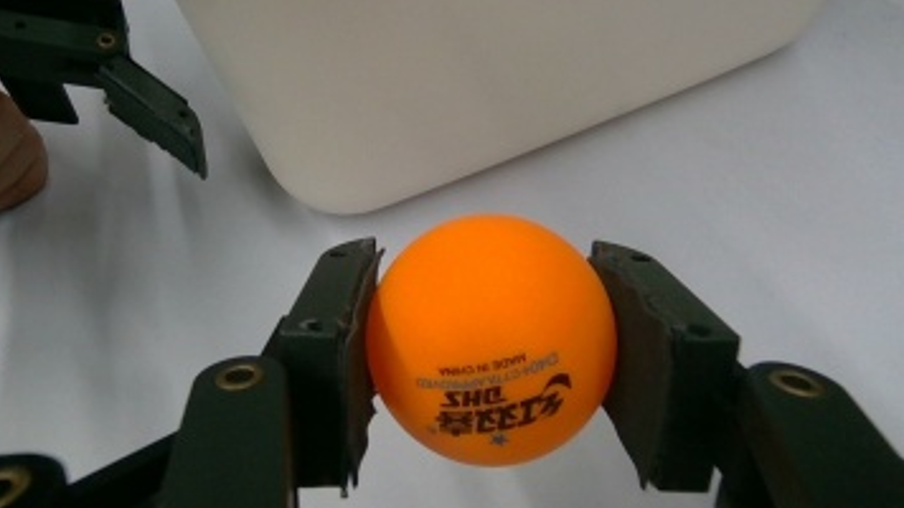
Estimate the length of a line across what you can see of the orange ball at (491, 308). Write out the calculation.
True size: about 3.2 cm
Endpoints: (491, 217), (491, 463)
Size in the image = 463 - 217 = 246 px
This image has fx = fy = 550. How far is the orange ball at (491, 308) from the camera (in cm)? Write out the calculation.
Depth = focal length * true size / size in the image = 550 * 3.2 / 246 = 7.2 cm
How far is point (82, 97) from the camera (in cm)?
28.1
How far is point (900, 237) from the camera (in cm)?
19.2
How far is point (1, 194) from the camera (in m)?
0.226
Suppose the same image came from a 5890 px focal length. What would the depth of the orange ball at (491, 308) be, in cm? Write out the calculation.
Depth = focal length * true size / size in the image = 5890 * 3.2 / 246 = 76.6 cm
